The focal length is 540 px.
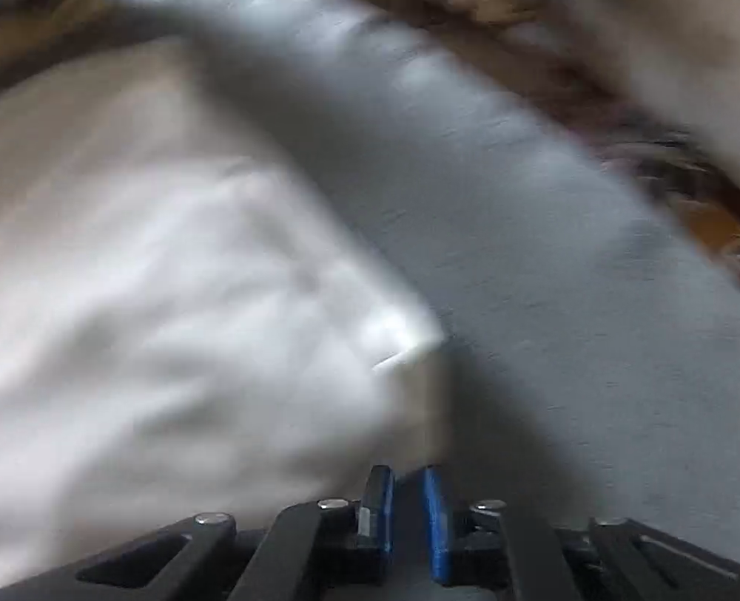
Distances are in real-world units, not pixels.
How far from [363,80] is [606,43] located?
43.92 inches

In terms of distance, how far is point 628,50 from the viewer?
114.6 centimetres

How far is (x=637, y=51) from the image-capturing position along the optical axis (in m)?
1.130

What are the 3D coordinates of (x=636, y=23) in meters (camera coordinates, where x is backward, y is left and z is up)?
(-1.087, -0.622, 0.681)

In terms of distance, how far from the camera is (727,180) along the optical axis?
1.113m

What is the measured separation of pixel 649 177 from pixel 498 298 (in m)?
0.994

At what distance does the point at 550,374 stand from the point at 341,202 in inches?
5.65

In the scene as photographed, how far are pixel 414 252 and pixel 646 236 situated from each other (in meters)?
0.148

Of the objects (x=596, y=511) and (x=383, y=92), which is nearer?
(x=596, y=511)

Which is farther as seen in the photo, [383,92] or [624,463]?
[383,92]

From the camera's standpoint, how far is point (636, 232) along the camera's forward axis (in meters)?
0.308

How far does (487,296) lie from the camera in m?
0.273

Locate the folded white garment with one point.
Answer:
(98, 335)

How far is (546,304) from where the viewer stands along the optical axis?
27.2 centimetres

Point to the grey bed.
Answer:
(616, 350)

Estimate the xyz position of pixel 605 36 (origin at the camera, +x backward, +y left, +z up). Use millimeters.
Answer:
(-1175, -575, 674)

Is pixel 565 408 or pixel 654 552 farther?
pixel 565 408

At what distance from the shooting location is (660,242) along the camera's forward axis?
0.306m

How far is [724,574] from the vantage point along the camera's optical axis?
5.8cm
